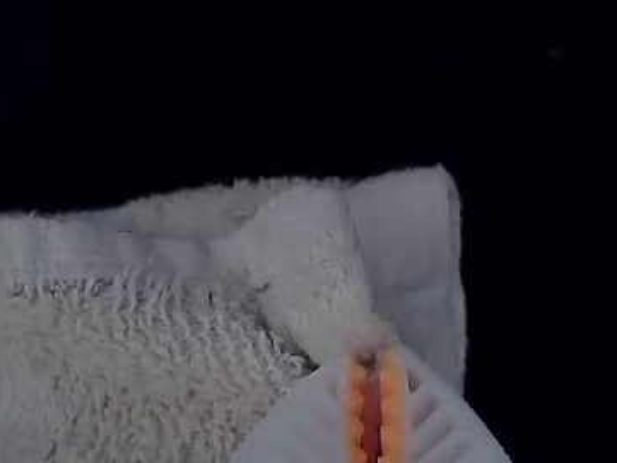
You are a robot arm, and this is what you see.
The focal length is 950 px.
Along the camera's viewing axis, the spot at pixel column 308, row 433 is 0.11 metres out.
The spot at pixel column 445, row 417 is at a depth of 0.11 metres.
The distance from the camera to the spot at pixel column 337, row 380 is 0.12 metres.
In camera coordinates, the spot at pixel column 306, row 433 has a depth of 0.11 metres.
The spot at pixel column 421, row 433 and the spot at pixel column 340, row 431 sit about 0.01 metres from each other.
